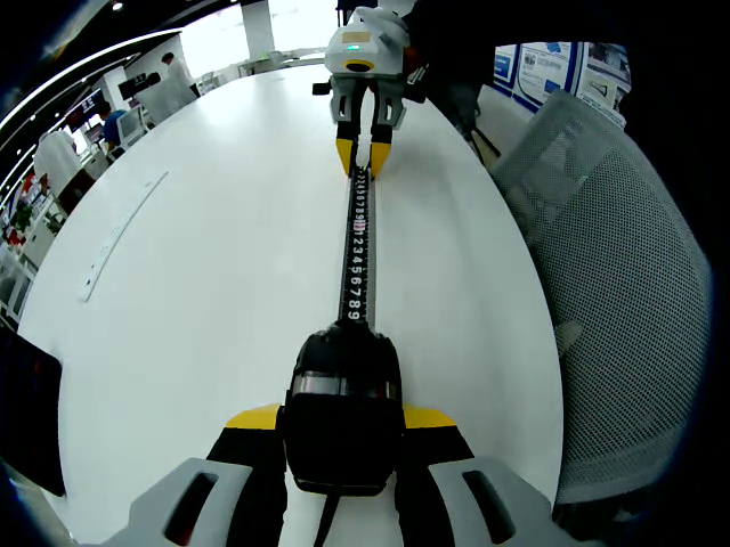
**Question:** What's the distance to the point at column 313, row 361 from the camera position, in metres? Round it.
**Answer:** 0.09 m

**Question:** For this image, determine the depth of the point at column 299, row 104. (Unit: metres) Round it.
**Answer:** 0.47 m

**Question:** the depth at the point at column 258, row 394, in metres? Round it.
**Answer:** 0.16 m

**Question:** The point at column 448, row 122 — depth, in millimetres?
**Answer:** 388 mm

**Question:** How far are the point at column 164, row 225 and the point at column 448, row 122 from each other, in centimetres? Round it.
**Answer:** 55 cm

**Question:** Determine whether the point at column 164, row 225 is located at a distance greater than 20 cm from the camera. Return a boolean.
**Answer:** true

